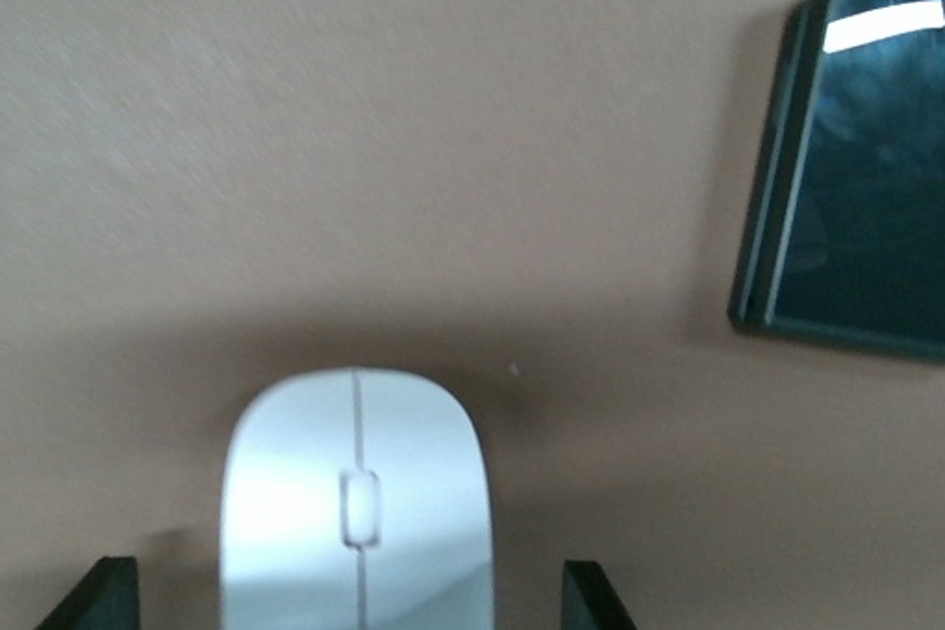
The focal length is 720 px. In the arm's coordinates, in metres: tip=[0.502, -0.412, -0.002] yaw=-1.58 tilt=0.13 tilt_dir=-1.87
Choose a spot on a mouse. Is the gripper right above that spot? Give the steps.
Mouse: at (356, 538)
Spot straight below the gripper: (351, 577)
Error right in the picture ≈ 0.001 m
Error up in the picture ≈ 0.014 m
Picture right, in the arm's axes = (cos(yaw), sin(yaw)) = (cos(-1.58), sin(-1.58)) = (-0.009, -1.000)
Picture up, in the arm's axes = (-sin(yaw), cos(yaw)) = (1.000, -0.009)
Move = error right * picture right + error up * picture up = 0.001 * (-0.009, -1.000) + 0.014 * (1.000, -0.009) = (0.014, -0.001) m
Goal = tip + move = (0.502, -0.412) + (0.014, -0.001) = (0.516, -0.413) m
Distance to move = sqrt(0.014^2 + (-0.001)^2) = 0.014 m
Lined up (within 0.02 m)? 0.014 < 0.02, so yes
